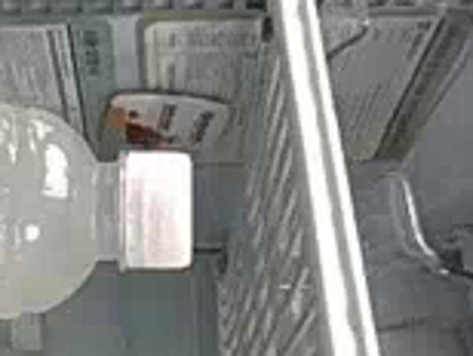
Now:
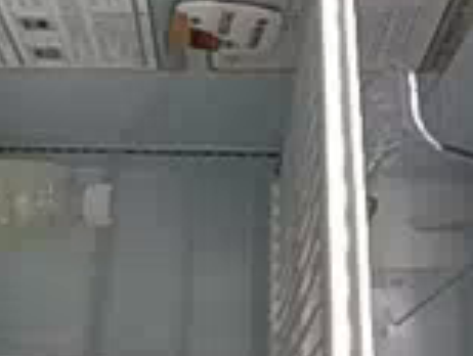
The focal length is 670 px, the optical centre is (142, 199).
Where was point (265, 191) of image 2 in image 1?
[211, 291]
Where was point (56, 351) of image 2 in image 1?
out of view
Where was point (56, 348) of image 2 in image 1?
out of view
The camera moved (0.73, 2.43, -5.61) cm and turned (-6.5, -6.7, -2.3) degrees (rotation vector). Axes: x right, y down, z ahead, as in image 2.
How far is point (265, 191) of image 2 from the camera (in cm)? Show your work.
Same point in image 1: (211, 291)
Lens distortion: small
Corrected for the turn = (211, 291) rotated by (6.5, 6.7, 2.3) degrees = (288, 220)
Shift in y = 220 - 191 = 29 px
Pixels from centre = 220 - 199 = 21 px
Depth = (focal length · move down - pixels from centre · move ahead) / shift = (670 · 2.43 - 21 · (-5.61)) / 29 = (1628.1 - (-117.81)) / 29 = 1745.91 / 29 = 60.2 cm
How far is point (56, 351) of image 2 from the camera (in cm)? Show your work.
Same point in image 1: out of view, so can't triangulate
Depth by eye ≈ 58.8 cm
